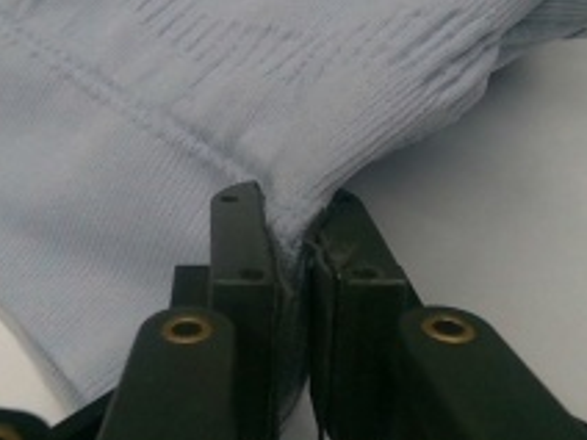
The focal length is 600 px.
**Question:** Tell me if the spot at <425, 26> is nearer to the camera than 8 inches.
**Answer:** Yes.

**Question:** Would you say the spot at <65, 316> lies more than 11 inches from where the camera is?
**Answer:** No.

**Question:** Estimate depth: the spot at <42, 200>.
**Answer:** 5.4 inches.

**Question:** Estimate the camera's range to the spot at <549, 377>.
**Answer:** 5.0 inches.

